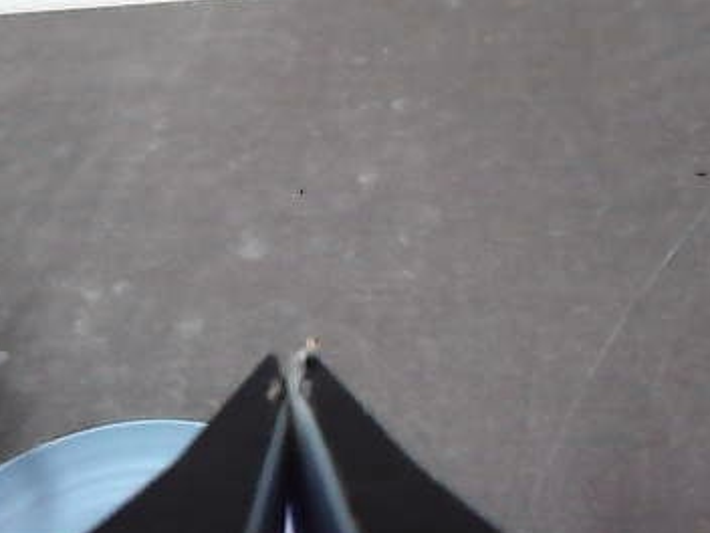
Find the depth of the blue plate near (63, 497). I need it in mm. Leave out the unit.
383
From this vantage point, how far off is the spot at pixel (339, 206), in mm? Leave out the unit.
528
Which is nearer to the camera, would you say: the spot at pixel (676, 449) or the spot at pixel (503, 212)?
spot at pixel (676, 449)
Let me know the depth of the spot at pixel (186, 370). I need it in mm. Leave out the unit.
443
Distance, the blue plate near (63, 497) to the spot at pixel (676, 449), in mm? Leave out the unit.
253
